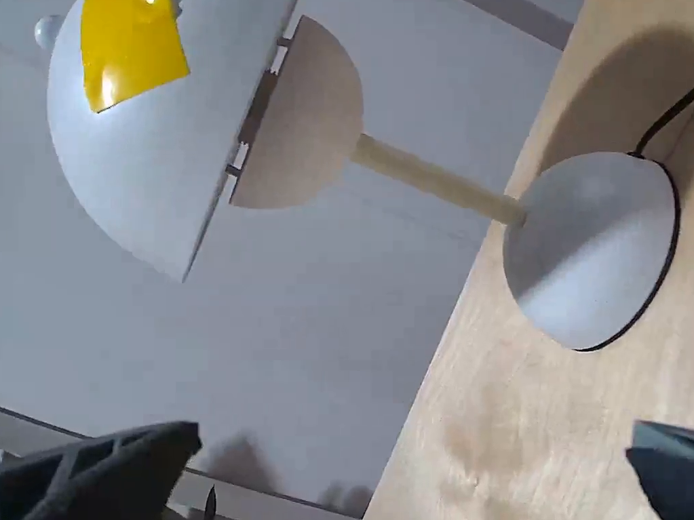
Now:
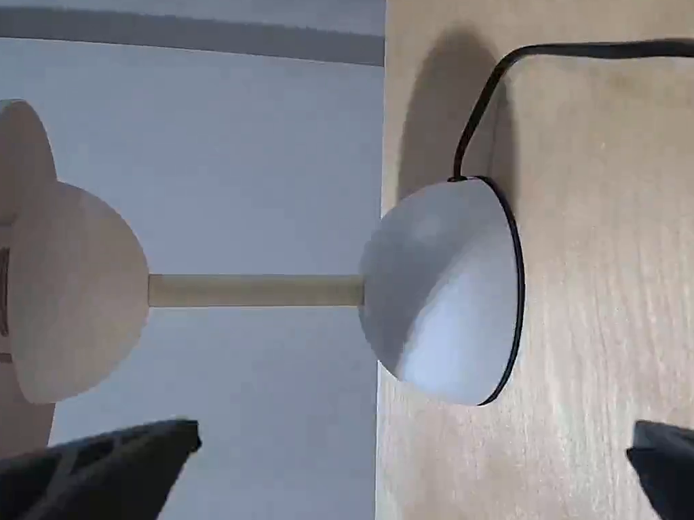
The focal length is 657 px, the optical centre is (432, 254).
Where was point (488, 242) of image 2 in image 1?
[653, 218]
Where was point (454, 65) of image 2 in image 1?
[659, 56]
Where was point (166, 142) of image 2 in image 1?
hidden
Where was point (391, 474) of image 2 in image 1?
[444, 387]
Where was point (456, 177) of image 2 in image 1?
[636, 154]
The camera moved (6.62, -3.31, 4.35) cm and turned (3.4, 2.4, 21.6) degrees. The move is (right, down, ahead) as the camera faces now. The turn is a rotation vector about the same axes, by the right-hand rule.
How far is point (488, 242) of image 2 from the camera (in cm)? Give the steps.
Match in image 1: (653, 218)
Lens distortion: small
Corrected for the turn = (653, 218) rotated by (-3.4, -2.4, -21.6) degrees = (601, 184)
Shift in x = 601 - 488 = 113 px
Pixels from centre = 601 - 432 = 169 px
Depth = (focal length * move right - pixels from centre * move ahead) / shift = (657 * 6.62 - 169 * 4.35) / 113 = (4349.34 - 735.15) / 113 = 3614.19 / 113 = 32.0 cm
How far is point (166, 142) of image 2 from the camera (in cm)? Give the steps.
Match in image 1: hidden, so can't triangulate
Depth by eye ≈ 155.8 cm
